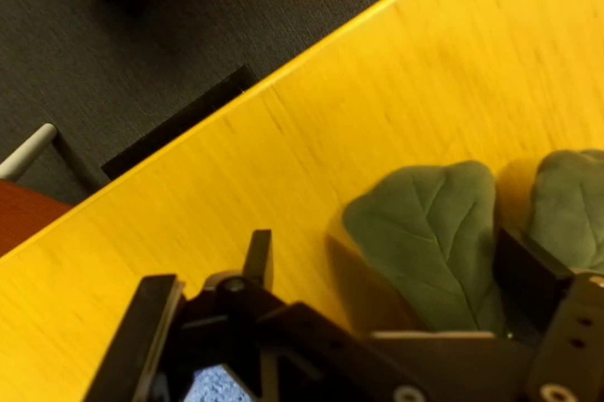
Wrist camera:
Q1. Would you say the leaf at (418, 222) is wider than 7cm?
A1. No

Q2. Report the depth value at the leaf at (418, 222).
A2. Approx. 6.3in

